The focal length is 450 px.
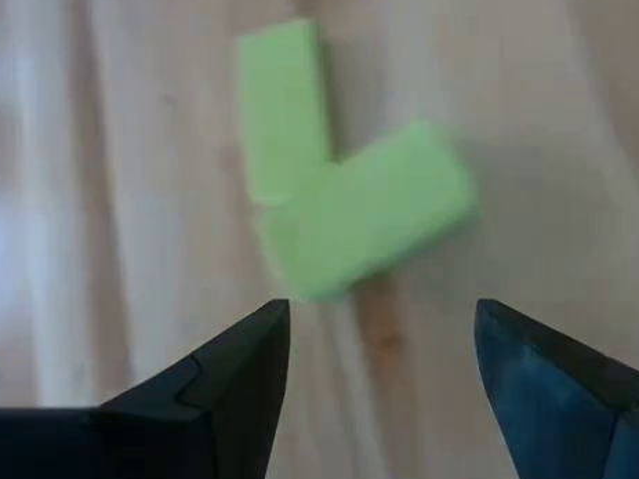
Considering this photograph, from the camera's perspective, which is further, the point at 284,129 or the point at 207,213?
the point at 207,213

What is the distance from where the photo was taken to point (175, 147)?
181 millimetres

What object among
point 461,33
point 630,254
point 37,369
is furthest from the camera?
point 37,369

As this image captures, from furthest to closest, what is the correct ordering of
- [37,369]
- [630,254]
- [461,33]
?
[37,369] > [461,33] > [630,254]

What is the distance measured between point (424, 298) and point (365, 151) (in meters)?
0.054

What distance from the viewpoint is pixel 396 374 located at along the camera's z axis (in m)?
0.148

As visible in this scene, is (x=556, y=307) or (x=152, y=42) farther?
(x=152, y=42)

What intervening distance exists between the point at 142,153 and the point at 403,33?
0.368 feet

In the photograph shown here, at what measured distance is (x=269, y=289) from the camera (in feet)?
0.537

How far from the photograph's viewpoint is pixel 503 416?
0.294 ft

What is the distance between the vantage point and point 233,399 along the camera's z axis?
0.066 metres

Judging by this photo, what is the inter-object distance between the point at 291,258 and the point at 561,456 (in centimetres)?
8.5

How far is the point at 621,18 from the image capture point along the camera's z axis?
144 millimetres

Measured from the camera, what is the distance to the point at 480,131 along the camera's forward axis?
151 mm

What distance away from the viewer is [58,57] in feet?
0.664

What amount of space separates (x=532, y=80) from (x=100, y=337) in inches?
7.32

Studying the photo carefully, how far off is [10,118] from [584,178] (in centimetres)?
23.4

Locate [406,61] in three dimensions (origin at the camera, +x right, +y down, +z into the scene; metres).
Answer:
(0.032, -0.065, 0.161)

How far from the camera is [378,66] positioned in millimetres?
164

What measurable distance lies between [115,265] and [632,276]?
0.185 m

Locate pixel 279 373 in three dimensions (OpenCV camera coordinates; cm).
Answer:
(-0.8, 2.8, 9.4)

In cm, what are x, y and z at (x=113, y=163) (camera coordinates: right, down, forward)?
(-8.4, -3.1, 18.8)
